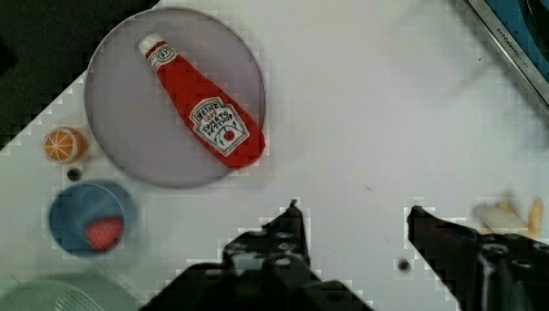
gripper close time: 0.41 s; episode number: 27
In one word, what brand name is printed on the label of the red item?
Heinz

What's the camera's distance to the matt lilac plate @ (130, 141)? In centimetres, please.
It's 54.1 centimeters away.

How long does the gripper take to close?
The gripper takes 0.41 s to close.

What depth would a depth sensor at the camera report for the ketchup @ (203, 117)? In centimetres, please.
The ketchup @ (203, 117) sits about 49.5 centimeters away.

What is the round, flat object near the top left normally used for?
It is normally used for serving or holding food.

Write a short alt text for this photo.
A robot gripper above a white table with a ketchup bottle on a plate and a strawberry in a small blue bowl.

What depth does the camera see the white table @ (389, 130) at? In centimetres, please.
56.5 centimeters from the camera.

